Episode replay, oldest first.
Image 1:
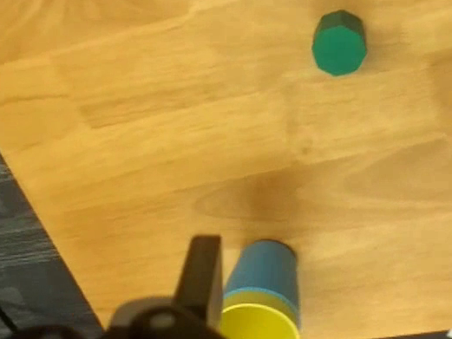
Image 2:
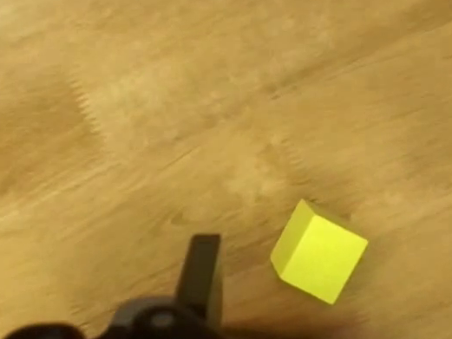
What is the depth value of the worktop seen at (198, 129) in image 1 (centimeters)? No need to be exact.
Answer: 56 centimeters or so.
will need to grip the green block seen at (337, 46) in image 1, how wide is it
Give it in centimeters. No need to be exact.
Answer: Maybe 4 centimeters.
